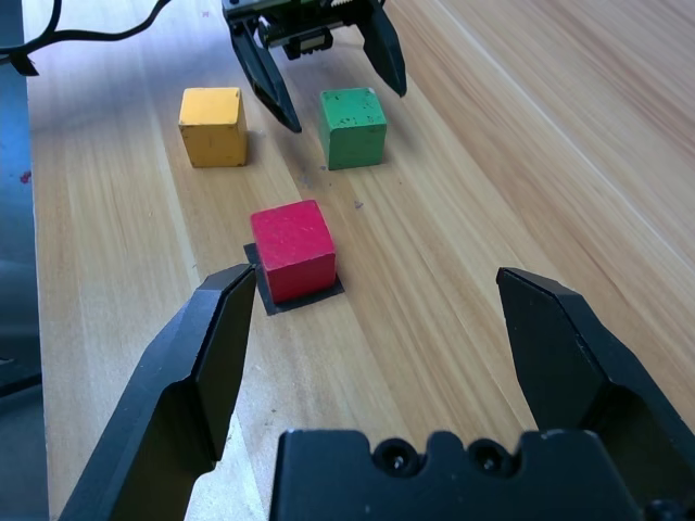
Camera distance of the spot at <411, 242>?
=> ~28.9cm
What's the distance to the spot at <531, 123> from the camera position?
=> ~36.1cm
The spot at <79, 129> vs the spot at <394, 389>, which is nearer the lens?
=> the spot at <394, 389>
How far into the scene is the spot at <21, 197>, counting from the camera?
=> ~113.7cm
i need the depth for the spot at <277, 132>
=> ~33.8cm
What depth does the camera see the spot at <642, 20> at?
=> ~44.8cm
